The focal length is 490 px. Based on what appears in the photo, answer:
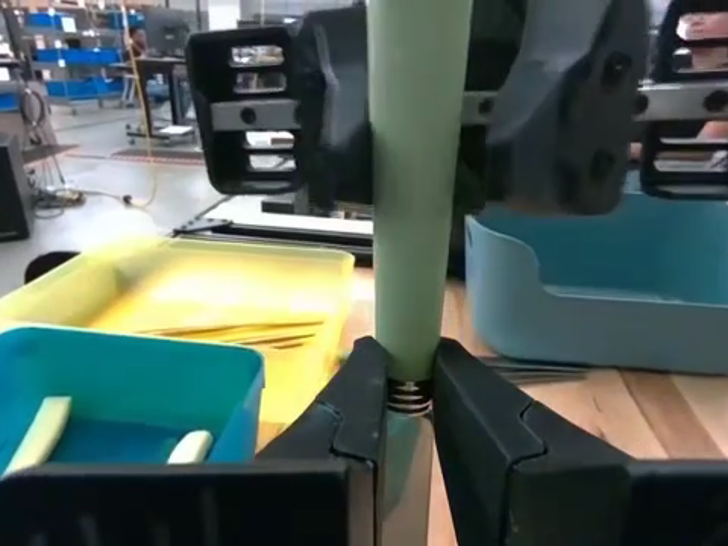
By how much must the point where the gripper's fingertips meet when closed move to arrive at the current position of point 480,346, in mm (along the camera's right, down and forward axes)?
(99, 49, 354)

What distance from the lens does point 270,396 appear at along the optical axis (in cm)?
35.0

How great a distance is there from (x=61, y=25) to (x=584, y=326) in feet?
20.827

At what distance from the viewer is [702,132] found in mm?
147

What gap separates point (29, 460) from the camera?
302 millimetres

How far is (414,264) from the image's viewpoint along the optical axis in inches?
3.50

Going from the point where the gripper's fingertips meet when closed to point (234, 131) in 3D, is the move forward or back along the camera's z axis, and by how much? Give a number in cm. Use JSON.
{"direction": "forward", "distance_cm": 6.5}

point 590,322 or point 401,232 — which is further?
point 590,322

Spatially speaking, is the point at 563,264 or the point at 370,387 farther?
the point at 563,264

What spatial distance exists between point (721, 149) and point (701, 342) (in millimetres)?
323

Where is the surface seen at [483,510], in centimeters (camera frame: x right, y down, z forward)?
(1.8, 3.5, 7.2)

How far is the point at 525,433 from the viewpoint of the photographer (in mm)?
64

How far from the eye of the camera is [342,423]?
6.6 cm

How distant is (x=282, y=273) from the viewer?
529 millimetres

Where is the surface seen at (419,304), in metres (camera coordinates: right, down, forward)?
(0.010, 0.006, 0.091)

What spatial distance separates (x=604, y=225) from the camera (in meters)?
0.544

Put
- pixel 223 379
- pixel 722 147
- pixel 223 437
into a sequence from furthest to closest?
pixel 223 379 > pixel 223 437 > pixel 722 147

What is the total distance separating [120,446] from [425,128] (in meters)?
0.337

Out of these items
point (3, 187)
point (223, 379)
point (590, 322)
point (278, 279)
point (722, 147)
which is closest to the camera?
point (722, 147)

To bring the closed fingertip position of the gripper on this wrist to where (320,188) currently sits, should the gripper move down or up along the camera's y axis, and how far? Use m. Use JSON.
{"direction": "up", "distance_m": 0.035}

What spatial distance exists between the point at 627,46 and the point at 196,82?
13.1 cm

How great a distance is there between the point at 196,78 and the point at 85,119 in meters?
6.575

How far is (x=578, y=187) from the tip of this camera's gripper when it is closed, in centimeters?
5.7

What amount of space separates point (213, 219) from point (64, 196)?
3592mm

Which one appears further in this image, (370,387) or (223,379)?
(223,379)

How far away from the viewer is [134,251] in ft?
1.738

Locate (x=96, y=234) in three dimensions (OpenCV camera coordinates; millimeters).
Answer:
(-1751, -254, 3211)
